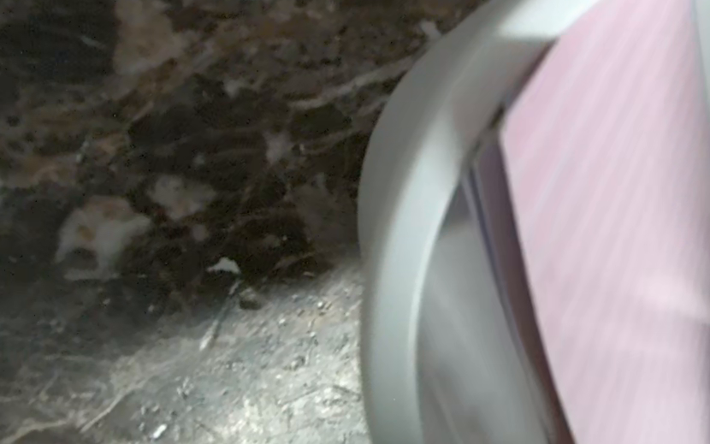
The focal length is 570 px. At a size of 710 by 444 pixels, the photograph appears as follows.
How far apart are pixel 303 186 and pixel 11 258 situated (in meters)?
0.051

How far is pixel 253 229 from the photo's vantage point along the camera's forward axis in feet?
0.417

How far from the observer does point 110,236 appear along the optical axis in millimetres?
123

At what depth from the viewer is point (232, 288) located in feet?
0.425

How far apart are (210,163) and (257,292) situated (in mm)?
27

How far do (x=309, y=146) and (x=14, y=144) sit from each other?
0.049 m

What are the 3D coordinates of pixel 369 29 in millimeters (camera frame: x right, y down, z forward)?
(4, -37, 120)

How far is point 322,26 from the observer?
11.9 cm

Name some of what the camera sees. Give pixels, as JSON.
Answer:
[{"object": "pink sheet", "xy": [628, 244]}, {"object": "box", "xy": [397, 244]}]

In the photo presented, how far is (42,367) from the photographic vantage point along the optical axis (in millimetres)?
127

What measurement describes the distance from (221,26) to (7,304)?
0.061m

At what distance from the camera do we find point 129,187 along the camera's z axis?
121 millimetres

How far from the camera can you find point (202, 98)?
119 millimetres

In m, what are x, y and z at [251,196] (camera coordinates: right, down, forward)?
(-0.019, -0.005, 0.125)

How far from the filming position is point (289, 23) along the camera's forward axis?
0.385 feet
